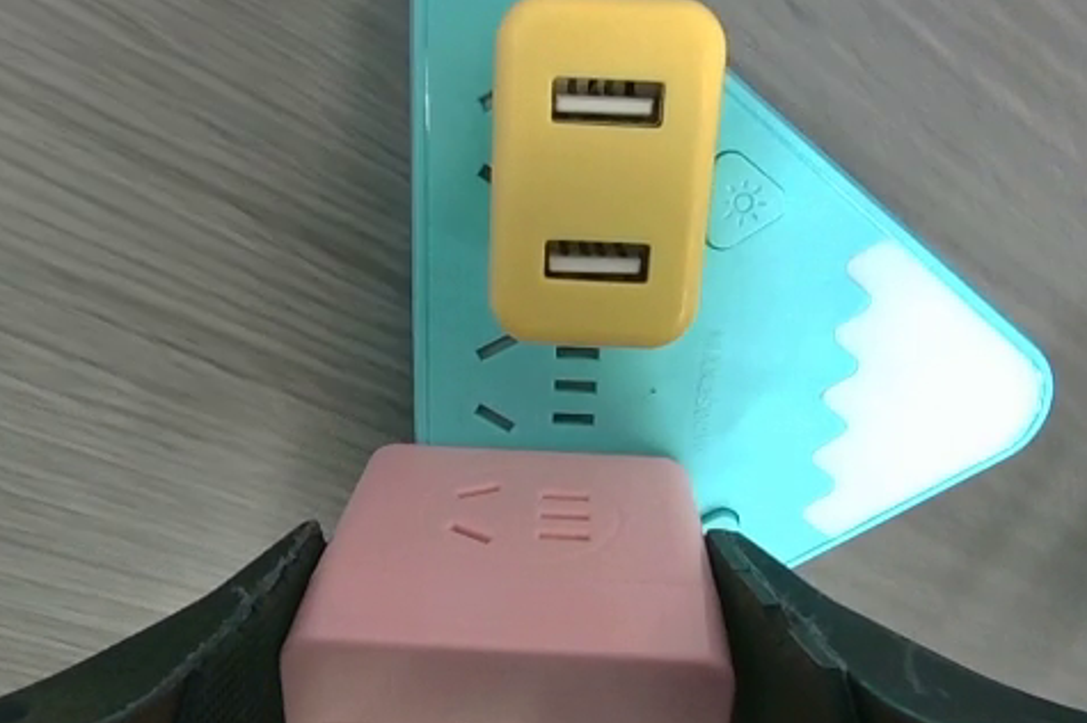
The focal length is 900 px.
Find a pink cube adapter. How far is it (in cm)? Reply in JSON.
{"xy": [504, 685], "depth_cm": 11.6}
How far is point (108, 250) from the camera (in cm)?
16.3
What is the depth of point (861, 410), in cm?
16.2
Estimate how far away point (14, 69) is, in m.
0.15
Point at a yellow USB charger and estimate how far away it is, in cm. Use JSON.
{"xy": [607, 170], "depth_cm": 12.9}
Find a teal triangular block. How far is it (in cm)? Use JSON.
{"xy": [882, 387], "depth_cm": 16.0}
